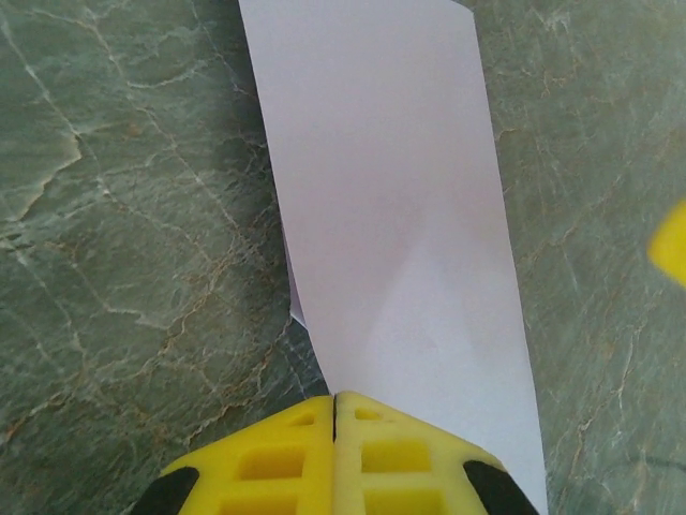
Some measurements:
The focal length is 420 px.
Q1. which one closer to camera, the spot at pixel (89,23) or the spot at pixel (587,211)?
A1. the spot at pixel (89,23)

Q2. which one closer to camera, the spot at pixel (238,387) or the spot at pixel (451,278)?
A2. the spot at pixel (238,387)

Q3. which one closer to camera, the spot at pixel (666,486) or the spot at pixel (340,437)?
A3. the spot at pixel (340,437)

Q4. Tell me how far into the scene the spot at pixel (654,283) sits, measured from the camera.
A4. about 26.1cm

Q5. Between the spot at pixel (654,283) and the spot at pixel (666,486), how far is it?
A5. about 12.7cm

